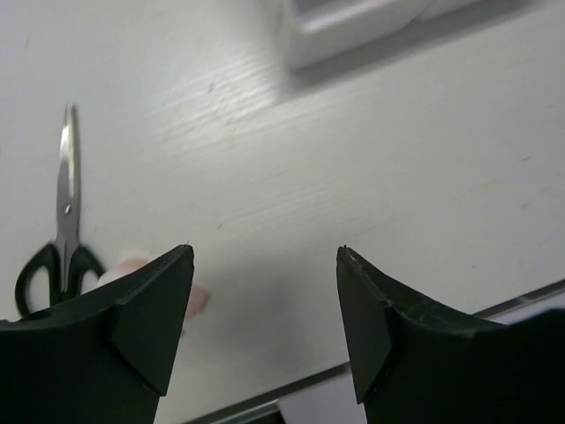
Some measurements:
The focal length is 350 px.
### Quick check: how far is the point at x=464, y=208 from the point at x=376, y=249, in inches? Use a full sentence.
In the real scene, the point at x=464, y=208 and the point at x=376, y=249 are separated by 2.9 in, point to point.

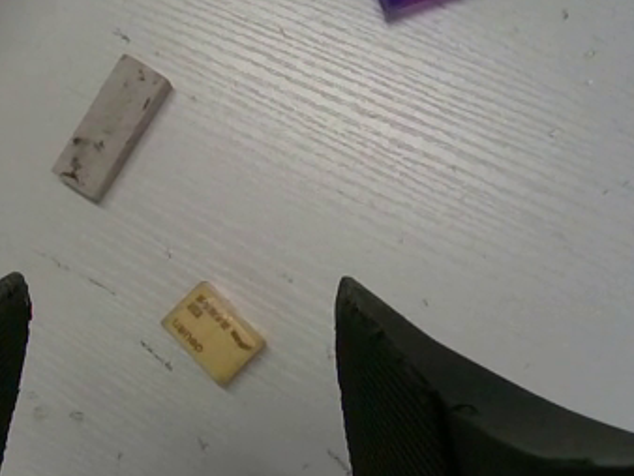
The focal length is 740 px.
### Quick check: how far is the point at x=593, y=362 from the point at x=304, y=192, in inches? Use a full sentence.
In the real scene, the point at x=593, y=362 and the point at x=304, y=192 are separated by 4.6 in, point to point.

